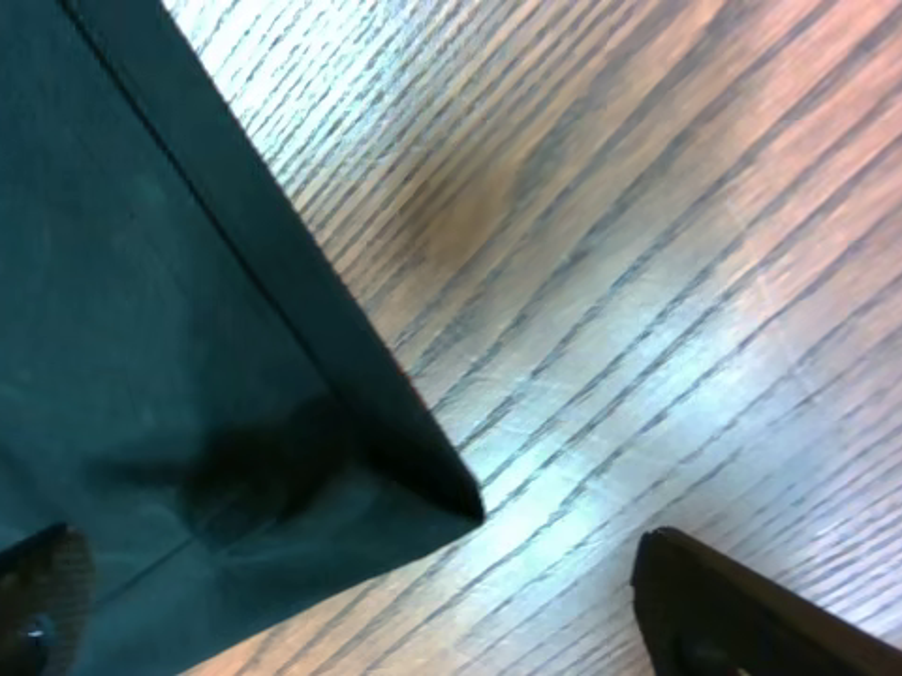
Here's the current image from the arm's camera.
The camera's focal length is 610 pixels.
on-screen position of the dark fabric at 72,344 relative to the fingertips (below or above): above
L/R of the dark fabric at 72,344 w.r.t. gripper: left
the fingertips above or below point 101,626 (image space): above
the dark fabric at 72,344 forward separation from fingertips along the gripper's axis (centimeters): 6.0
